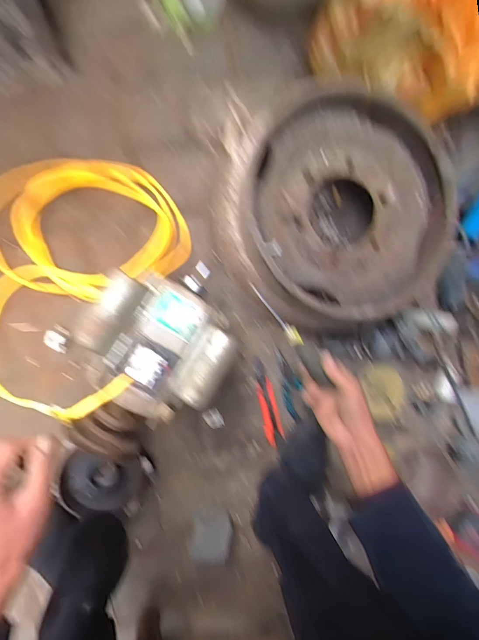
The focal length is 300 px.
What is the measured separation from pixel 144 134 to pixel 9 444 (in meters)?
0.568

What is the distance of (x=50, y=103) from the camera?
0.549 meters

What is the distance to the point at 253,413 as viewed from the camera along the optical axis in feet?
2.065

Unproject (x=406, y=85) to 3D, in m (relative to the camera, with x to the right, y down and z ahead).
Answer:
(0.304, -0.427, 0.552)

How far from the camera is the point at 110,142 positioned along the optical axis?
22.81 inches

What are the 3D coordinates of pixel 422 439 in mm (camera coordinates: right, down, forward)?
(408, 266, 672)

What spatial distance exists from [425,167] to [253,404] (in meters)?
0.590

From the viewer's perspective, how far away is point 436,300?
0.702 meters

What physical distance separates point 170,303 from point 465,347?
671mm

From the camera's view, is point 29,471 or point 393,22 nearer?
point 29,471

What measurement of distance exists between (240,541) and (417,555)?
0.375 m

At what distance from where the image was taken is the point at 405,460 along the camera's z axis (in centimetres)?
68.7

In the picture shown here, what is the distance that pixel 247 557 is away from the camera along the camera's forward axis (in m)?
0.635

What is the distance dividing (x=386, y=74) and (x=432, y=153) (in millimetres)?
173

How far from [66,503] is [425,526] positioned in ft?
1.883

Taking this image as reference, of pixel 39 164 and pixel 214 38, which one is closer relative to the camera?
pixel 39 164

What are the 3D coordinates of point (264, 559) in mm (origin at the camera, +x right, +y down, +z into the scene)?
(52, 505, 637)

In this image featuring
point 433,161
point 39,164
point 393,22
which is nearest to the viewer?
point 393,22

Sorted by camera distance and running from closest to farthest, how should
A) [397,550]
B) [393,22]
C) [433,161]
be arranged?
[397,550]
[393,22]
[433,161]

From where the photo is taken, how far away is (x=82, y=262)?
0.572m

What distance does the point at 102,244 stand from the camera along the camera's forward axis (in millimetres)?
577

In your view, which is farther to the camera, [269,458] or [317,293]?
[269,458]

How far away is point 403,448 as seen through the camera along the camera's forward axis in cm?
67.9
